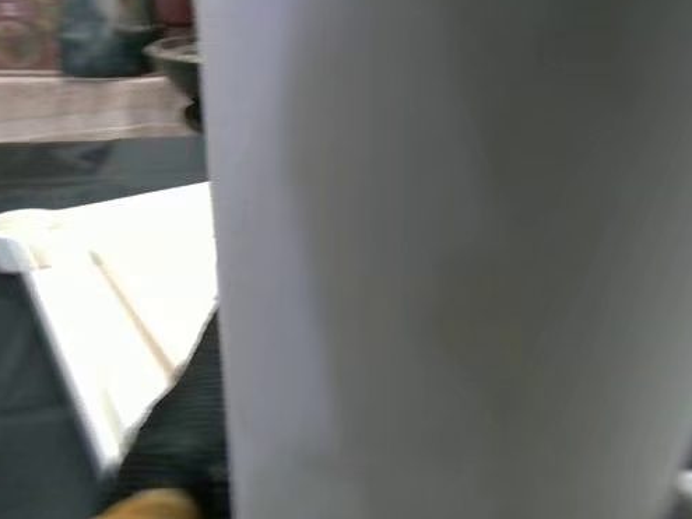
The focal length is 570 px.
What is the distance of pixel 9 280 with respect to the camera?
1.438 ft

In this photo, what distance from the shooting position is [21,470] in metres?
0.288

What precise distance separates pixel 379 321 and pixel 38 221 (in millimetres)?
480

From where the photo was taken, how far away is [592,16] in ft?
0.134

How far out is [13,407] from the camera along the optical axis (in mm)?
324

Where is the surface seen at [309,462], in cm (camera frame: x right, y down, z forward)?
(-0.4, 2.2, 6.2)

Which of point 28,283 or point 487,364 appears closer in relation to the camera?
point 487,364

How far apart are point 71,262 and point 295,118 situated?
408 mm

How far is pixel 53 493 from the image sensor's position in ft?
0.911

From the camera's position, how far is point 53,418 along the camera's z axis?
0.318 meters

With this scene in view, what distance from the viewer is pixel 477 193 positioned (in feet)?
0.153

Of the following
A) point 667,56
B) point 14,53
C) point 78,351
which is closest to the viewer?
point 667,56

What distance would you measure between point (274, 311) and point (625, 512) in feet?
0.143

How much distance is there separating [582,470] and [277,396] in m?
0.032

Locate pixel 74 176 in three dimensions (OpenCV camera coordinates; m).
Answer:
(-0.308, -0.094, 0.634)

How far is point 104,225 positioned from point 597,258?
471 mm

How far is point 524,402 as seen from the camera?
0.177ft

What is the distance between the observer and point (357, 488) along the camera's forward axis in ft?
0.202

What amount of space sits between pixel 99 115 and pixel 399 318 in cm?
127.7

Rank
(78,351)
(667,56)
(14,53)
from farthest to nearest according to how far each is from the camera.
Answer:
1. (14,53)
2. (78,351)
3. (667,56)

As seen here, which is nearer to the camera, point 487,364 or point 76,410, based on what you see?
point 487,364

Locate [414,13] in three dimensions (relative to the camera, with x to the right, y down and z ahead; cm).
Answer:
(0.5, -1.9, 4.3)

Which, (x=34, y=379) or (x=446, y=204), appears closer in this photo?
(x=446, y=204)
